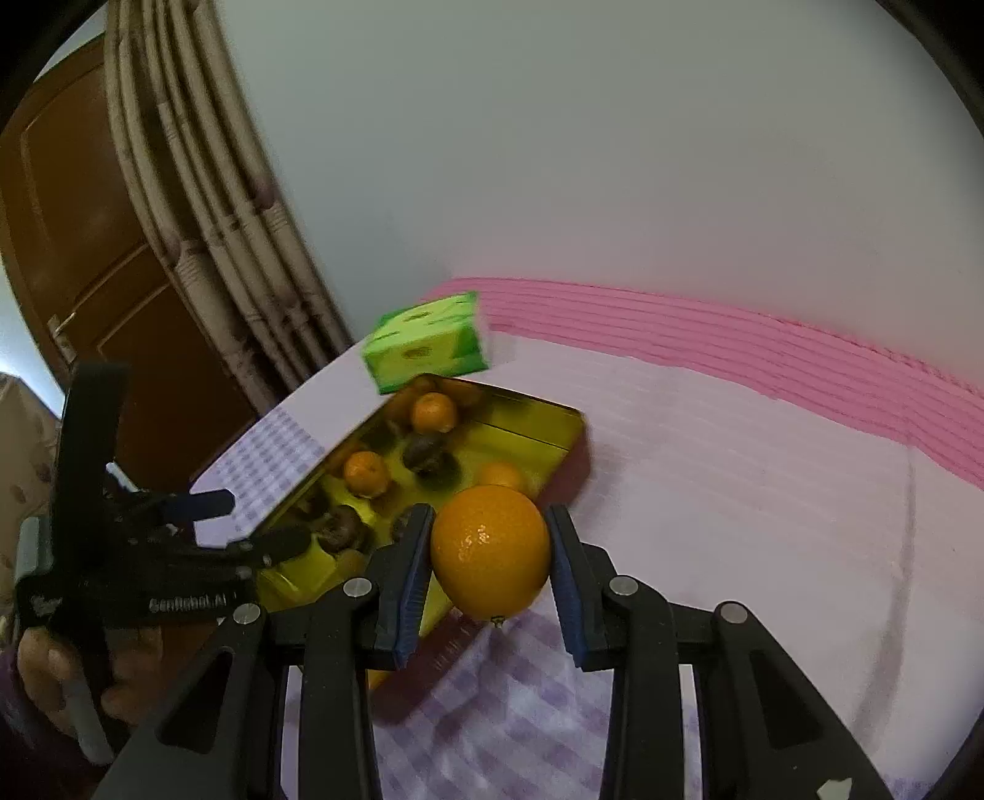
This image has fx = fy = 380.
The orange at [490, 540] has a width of 34 millimeters.
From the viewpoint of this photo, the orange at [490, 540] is 95 millimeters away.
